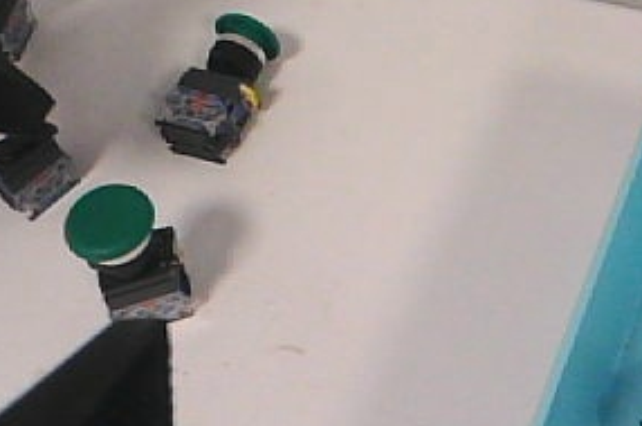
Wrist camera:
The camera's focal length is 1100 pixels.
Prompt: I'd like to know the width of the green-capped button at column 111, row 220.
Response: 1.5in

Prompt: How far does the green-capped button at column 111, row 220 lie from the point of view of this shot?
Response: Roughly 19.0in.

